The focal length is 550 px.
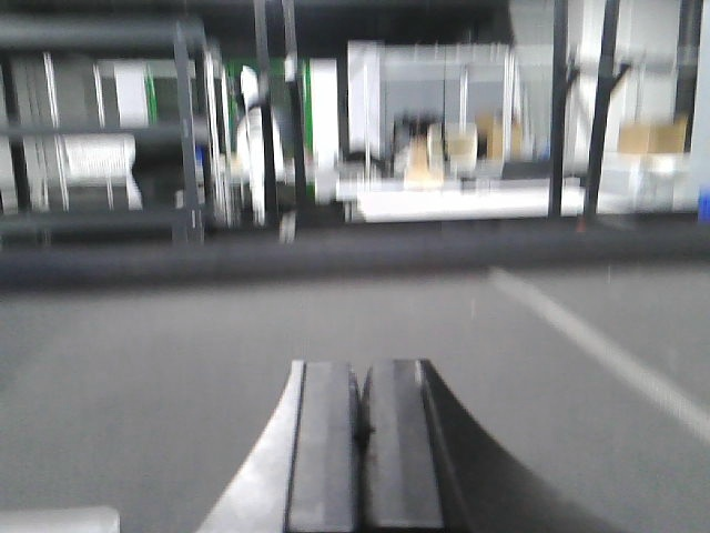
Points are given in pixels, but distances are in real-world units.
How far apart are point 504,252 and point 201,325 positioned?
0.57m

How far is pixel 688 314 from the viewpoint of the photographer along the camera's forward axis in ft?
2.53

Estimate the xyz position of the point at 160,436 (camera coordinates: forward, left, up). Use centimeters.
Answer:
(50.4, 17.6, -17.3)

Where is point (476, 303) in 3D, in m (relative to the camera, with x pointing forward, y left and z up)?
(0.852, -0.194, -0.086)

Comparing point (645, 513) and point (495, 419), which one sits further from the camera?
point (495, 419)

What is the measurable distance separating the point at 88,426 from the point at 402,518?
1.765 feet

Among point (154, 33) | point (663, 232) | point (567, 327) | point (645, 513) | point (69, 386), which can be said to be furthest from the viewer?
point (154, 33)

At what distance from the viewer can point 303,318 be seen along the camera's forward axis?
2.683 feet

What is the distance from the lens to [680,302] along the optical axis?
82.3 cm

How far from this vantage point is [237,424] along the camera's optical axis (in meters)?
0.52

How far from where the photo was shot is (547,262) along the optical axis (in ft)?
3.43

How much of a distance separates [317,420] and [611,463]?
0.44 meters

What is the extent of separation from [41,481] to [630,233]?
1032mm

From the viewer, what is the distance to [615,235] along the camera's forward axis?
1.06 metres

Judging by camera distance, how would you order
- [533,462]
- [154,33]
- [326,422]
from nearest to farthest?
1. [326,422]
2. [533,462]
3. [154,33]

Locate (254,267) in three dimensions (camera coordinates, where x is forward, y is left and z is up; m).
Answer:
(1.004, 0.180, -0.034)

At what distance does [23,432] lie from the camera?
0.52 meters

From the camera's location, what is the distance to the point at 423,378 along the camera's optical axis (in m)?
0.10

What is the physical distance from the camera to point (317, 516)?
0.07 m

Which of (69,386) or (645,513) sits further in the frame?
(69,386)

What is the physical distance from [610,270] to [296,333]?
0.62m

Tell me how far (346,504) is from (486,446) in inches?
0.97

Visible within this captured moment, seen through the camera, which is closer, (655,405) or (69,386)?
(655,405)
